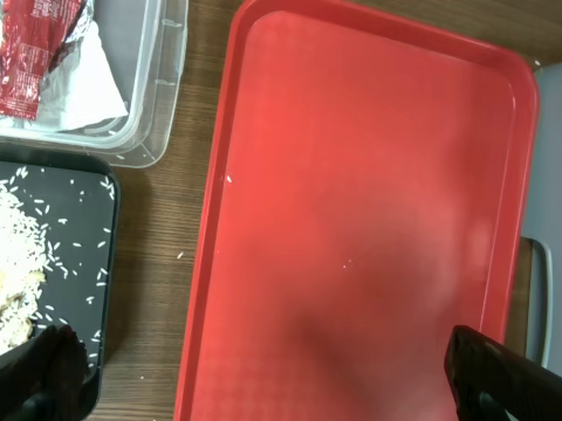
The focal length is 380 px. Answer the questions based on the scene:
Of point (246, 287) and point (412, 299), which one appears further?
point (412, 299)

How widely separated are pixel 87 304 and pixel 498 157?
0.391 metres

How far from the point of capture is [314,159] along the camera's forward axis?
0.327 m

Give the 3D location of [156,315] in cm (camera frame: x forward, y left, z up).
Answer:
(29.9, 10.0, -8.4)

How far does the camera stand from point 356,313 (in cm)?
34.2

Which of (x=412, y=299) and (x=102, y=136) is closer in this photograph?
(x=102, y=136)

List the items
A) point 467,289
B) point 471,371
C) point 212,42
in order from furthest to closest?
point 467,289 > point 212,42 > point 471,371

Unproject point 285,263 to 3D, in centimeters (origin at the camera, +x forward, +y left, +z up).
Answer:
(32.3, -0.3, -4.5)

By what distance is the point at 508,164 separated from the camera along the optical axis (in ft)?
1.243

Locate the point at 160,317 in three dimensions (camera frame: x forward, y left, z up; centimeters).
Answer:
(30.0, 9.6, -8.6)

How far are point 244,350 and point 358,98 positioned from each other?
238mm

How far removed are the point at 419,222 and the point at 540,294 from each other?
0.150 meters

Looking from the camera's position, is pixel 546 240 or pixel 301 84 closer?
pixel 301 84

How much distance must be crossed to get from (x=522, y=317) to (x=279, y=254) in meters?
0.268

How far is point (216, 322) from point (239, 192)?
10.8 centimetres

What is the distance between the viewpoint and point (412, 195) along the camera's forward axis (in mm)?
354

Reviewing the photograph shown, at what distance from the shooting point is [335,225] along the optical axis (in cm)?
33.4

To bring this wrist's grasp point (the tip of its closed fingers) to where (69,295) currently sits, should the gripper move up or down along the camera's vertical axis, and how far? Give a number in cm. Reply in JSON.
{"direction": "down", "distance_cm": 3.0}

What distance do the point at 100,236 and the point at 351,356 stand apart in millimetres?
237

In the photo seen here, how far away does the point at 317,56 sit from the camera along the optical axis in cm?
32.6

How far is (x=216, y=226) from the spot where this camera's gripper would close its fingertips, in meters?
0.218

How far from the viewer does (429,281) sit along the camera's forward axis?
361 mm

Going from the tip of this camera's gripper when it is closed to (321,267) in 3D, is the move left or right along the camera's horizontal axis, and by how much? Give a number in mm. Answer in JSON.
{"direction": "right", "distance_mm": 40}

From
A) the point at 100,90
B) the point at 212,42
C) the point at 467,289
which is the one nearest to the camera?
the point at 100,90

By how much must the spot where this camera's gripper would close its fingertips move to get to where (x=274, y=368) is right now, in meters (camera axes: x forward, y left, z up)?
(0.228, 0.001, -0.102)

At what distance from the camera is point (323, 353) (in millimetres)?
335

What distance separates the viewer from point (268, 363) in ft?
1.056
